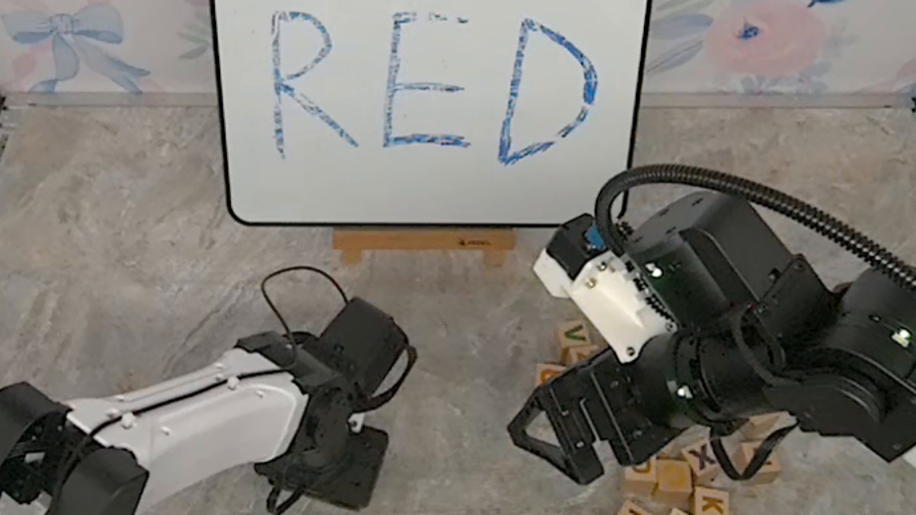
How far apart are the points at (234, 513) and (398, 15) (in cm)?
49.0
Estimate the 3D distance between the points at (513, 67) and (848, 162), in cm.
48.1
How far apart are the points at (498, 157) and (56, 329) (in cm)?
49.2
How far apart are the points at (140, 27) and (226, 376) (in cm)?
68.2
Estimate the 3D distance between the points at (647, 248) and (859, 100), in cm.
88.0
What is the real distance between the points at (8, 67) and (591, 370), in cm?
92.2
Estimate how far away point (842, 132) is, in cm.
121.2
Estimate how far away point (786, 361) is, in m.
0.498
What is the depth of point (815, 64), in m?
1.239
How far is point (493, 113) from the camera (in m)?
0.998
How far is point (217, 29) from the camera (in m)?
0.953
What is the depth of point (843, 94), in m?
1.269
